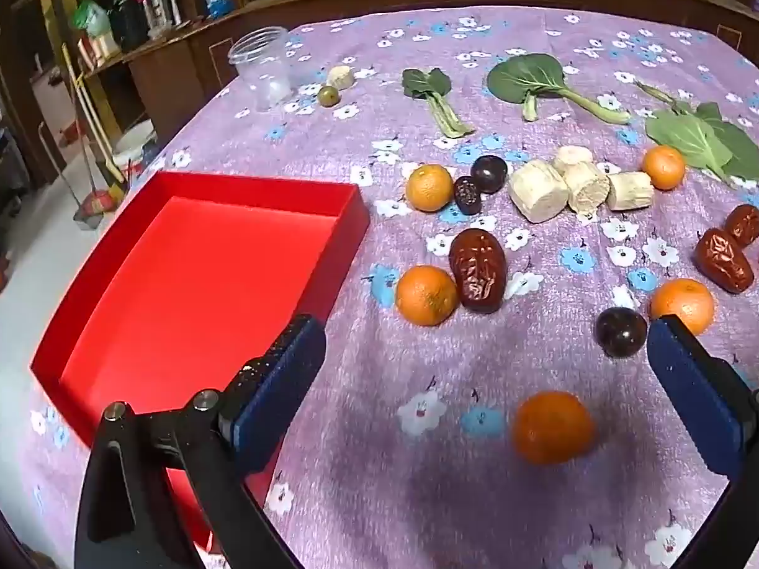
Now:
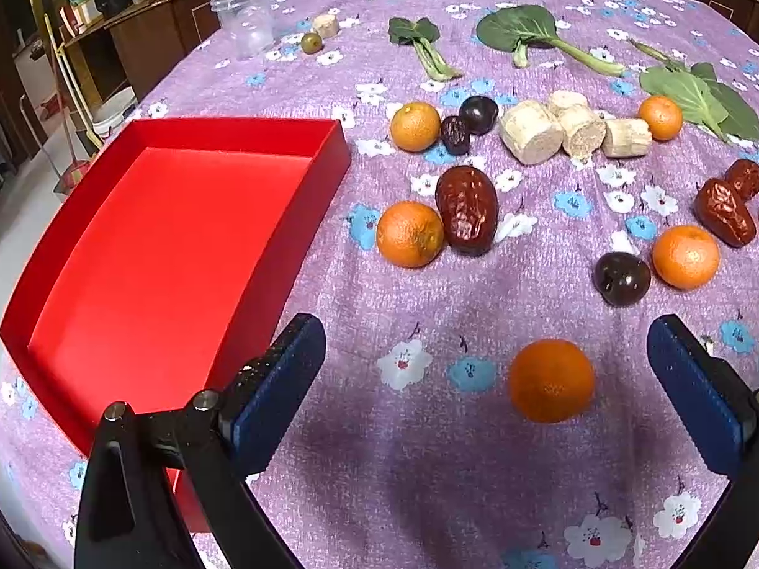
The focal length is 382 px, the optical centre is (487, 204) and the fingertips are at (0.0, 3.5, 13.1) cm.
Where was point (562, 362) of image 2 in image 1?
[563, 410]
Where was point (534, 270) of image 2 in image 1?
[540, 325]
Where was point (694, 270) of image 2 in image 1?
[689, 320]
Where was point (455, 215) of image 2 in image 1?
[467, 278]
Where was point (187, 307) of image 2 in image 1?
[221, 358]
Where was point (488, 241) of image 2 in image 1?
[497, 300]
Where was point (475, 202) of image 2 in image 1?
[485, 266]
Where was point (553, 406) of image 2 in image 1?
[555, 449]
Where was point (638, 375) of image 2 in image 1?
[633, 420]
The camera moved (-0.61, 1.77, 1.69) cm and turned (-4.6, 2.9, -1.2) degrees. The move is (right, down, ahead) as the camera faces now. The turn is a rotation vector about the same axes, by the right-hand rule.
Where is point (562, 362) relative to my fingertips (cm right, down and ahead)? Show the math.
Same point in image 1: (563, 410)
Lens distortion: too large to triangulate
Estimated depth ≈ 13.3 cm
Right of the camera ≈ 2.8 cm
Down from the camera ≈ 5.9 cm
Offset = (right, down, depth) - fingertips = (2.8, 5.9, 13.3) - (0.0, 3.5, 13.1) = (2.8, 2.4, 0.2) cm
Would closing now pinch that exact spot? no
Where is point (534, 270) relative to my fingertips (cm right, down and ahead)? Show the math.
Same point in image 1: (540, 325)
Lens distortion: too large to triangulate
Estimated depth ≈ 18.9 cm
Right of the camera = (x - centre x) × depth / focal length = (534 - 487) × 18.9 / 382 = 2.3 cm
Down from the camera = (y - centre y) × depth / focal length = (270 - 204) × 18.9 / 382 = 3.3 cm
Offset = (right, down, depth) - fingertips = (2.3, 3.3, 18.9) - (0.0, 3.5, 13.1) = (2.3, -0.2, 5.8) cm
Would closing now pinch that exact spot? no
